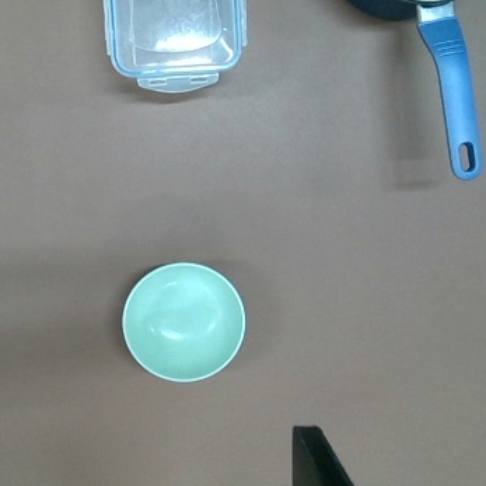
[request] Quick one: is the green bowl located at x=182, y=318 under 20 centimeters wide?
(a) No
(b) Yes
[reply] (b)
[request] Which is further off, the green bowl located at x=182, y=318 or the blue handle located at x=443, y=35?
(a) the blue handle
(b) the green bowl
[reply] (b)
